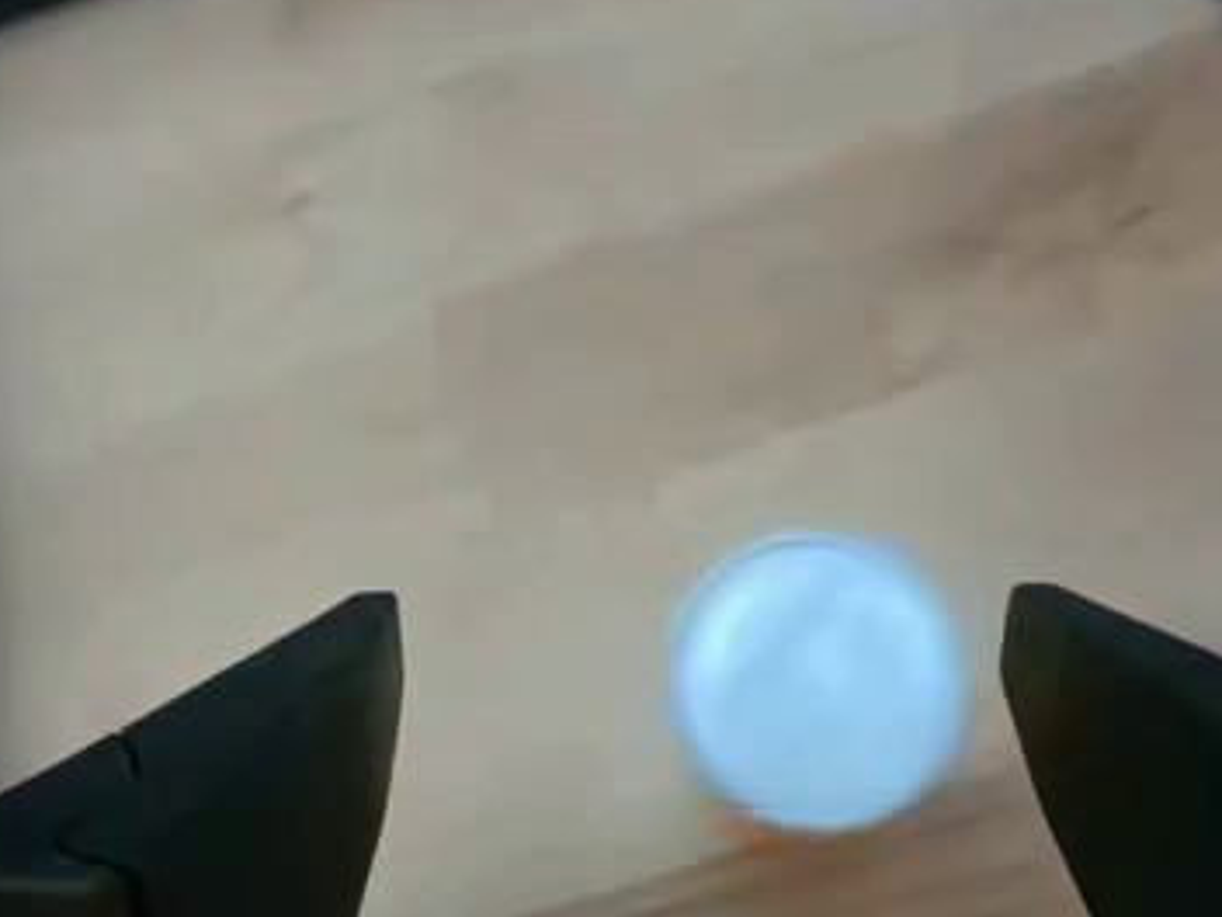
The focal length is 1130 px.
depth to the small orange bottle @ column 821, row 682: 10 centimeters
